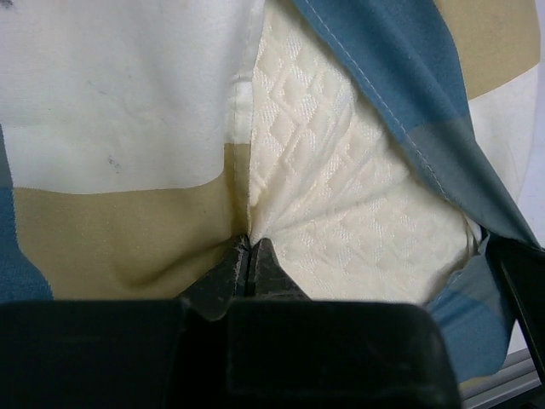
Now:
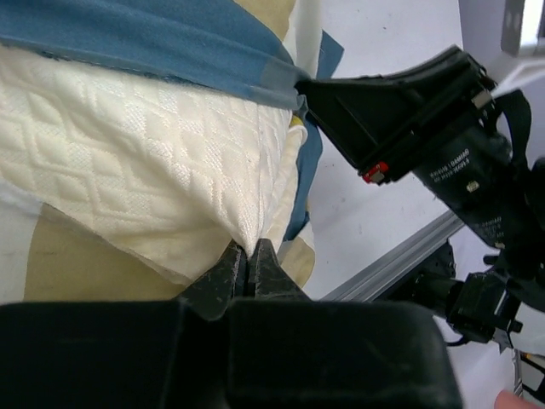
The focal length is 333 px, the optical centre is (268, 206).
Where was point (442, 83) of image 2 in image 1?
out of view
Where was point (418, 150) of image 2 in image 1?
out of view
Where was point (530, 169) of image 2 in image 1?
out of view
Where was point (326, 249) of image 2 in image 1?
hidden
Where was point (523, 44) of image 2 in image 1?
out of view
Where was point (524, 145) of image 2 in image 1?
moved
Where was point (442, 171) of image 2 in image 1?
out of view
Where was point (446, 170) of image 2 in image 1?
out of view
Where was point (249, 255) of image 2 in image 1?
on the gripper
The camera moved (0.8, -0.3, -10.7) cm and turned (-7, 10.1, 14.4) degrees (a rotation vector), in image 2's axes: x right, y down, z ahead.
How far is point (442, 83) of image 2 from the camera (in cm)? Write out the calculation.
Match in image 1: out of view, so can't triangulate
Estimated depth ≈ 20.9 cm
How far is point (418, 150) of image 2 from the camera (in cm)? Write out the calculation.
Match in image 1: out of view, so can't triangulate
Estimated depth ≈ 22.6 cm
